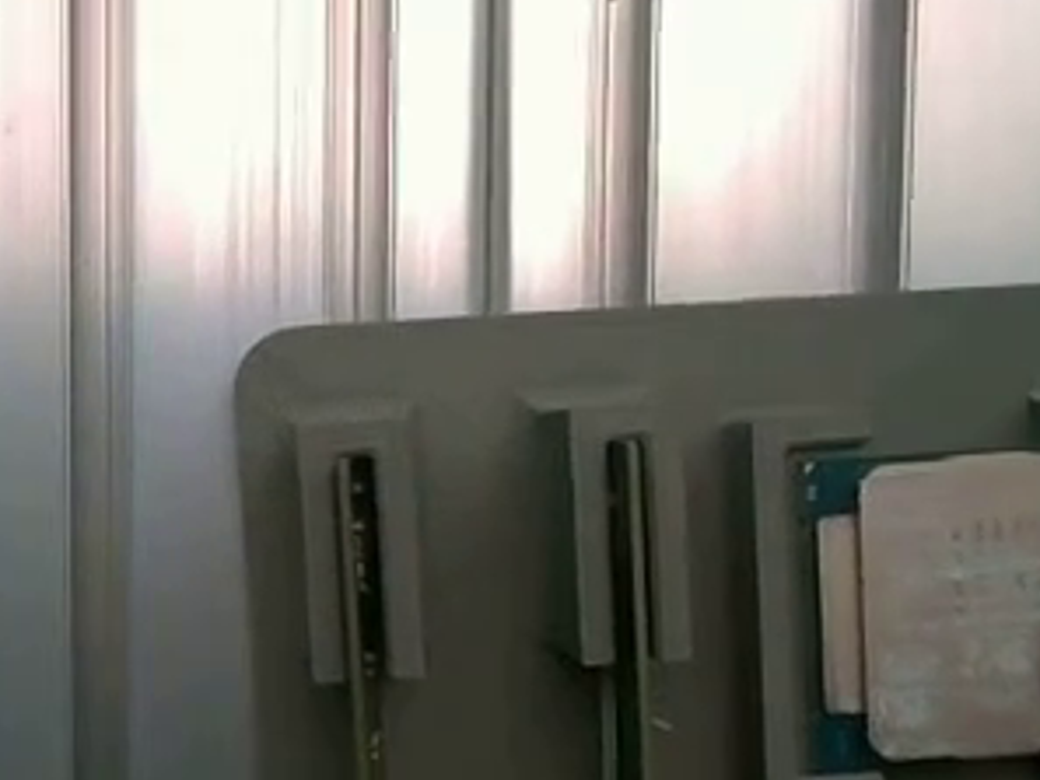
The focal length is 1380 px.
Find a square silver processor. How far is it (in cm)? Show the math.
Pixel: (992, 638)
Edge pixels: (980, 457), (991, 757)
Span in pixels = sqrt((991 - 980)^2 + (757 - 457)^2) = 300 px
Physical span ≈ 4.3 cm
Distance from the camera = focal length * physical span / span in pixels = 1380 * 4.3 / 300 = 19.8 cm
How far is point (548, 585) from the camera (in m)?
0.205
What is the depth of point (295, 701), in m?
0.210
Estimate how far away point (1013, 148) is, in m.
0.212
